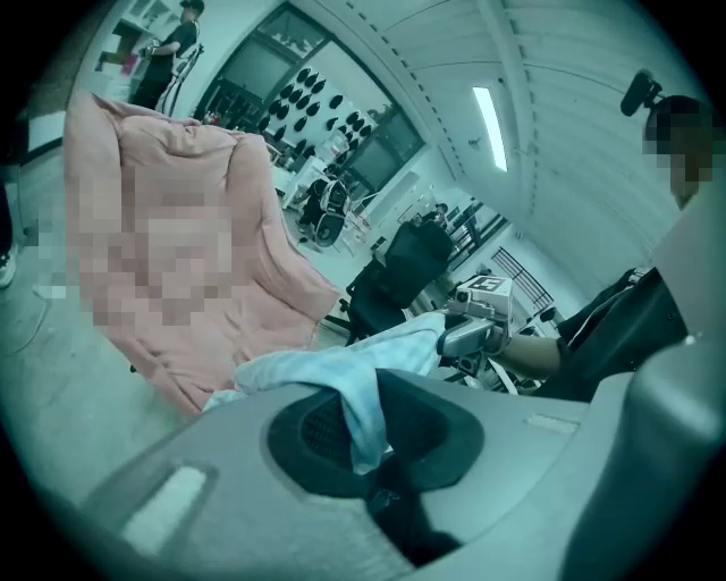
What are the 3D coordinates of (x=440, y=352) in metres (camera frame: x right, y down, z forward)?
(0.078, 0.072, 0.164)

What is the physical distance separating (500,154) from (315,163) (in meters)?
2.497

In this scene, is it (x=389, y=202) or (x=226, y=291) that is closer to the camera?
(x=226, y=291)

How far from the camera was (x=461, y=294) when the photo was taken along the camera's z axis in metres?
0.259

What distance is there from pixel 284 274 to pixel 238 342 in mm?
278

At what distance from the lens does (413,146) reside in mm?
2928

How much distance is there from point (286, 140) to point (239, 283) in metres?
2.944

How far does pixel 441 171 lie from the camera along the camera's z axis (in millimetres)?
3238

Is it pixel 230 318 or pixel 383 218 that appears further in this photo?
pixel 383 218

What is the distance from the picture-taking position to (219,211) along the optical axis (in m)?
0.441

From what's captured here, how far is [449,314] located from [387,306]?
103.8cm

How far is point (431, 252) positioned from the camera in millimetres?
1276

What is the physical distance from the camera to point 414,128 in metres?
2.656

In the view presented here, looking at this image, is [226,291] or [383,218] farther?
[383,218]

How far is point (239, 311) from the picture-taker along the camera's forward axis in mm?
513

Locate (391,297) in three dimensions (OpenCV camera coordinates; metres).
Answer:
(0.211, 0.115, 1.391)

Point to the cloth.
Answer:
(352,387)

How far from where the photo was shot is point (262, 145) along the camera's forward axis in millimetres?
472
